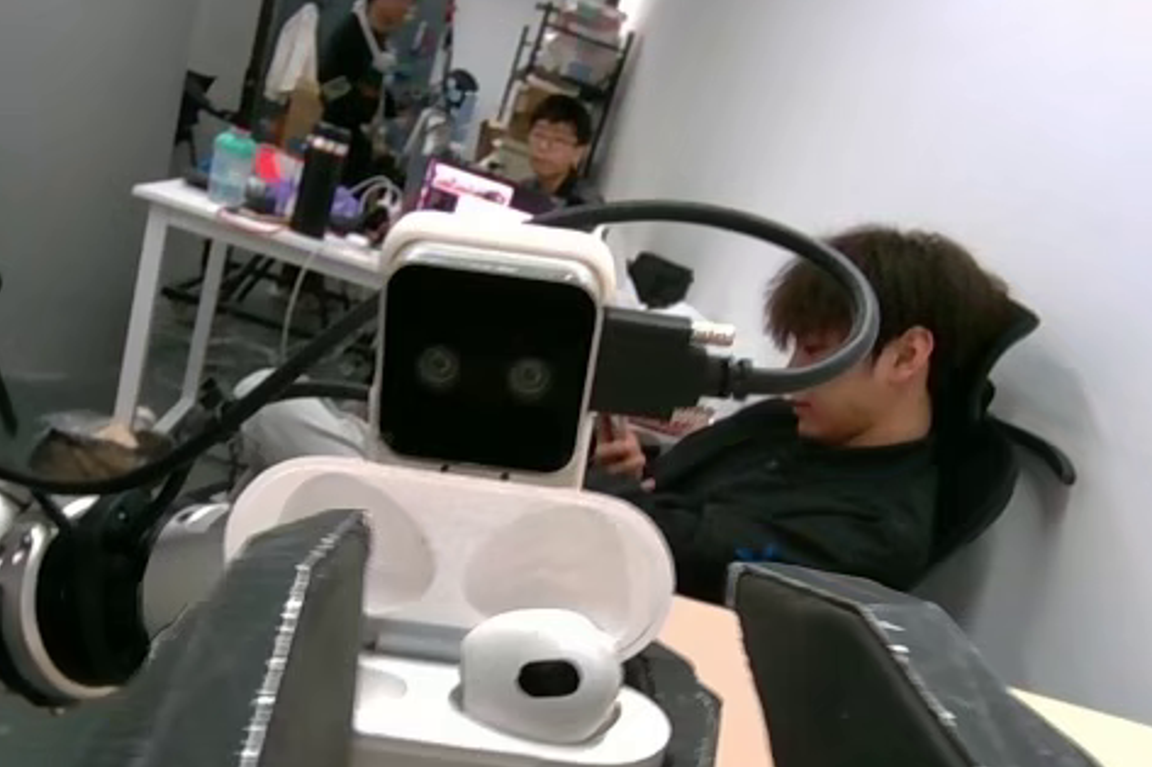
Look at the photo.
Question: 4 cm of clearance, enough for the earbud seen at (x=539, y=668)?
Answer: yes

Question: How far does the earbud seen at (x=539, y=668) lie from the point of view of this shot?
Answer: 11.6 cm

